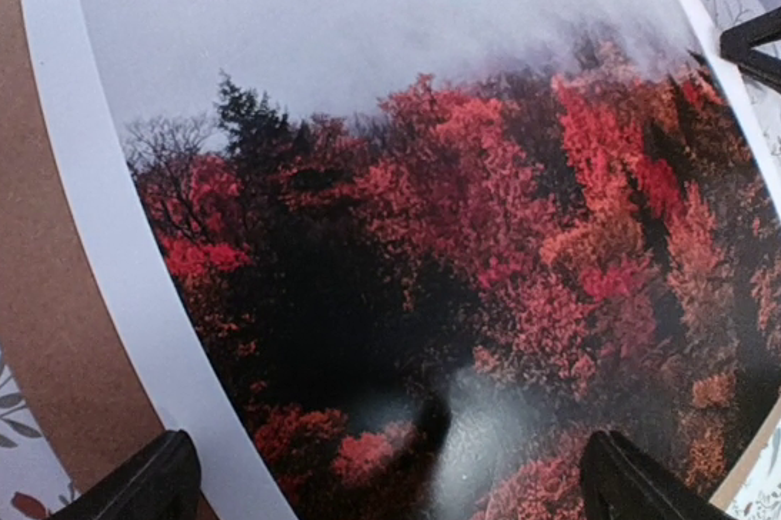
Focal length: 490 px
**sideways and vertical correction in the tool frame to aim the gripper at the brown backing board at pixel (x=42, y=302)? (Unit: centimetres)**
8.0 cm left, then 3.0 cm up

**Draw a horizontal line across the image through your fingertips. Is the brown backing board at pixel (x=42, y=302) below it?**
no

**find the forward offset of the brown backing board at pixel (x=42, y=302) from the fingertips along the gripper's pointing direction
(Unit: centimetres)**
1.1 cm

